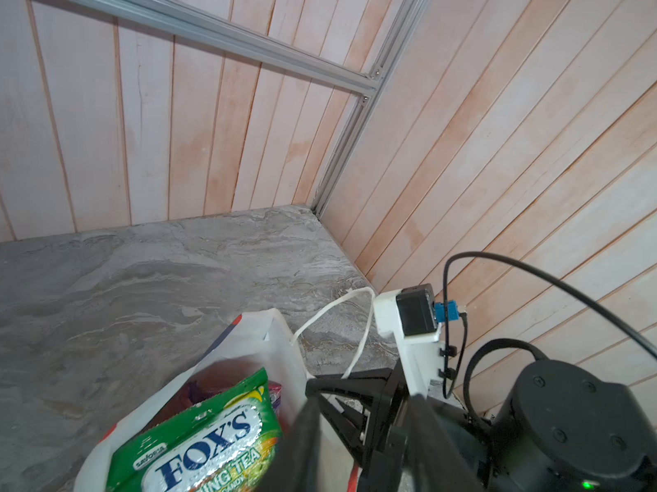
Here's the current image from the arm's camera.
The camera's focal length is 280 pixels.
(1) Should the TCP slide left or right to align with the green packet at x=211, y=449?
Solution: left
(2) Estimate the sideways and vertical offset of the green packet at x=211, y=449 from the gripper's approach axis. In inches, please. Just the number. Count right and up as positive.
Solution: (-5.4, -6.9)
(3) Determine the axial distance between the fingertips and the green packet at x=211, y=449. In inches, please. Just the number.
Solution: 3.6
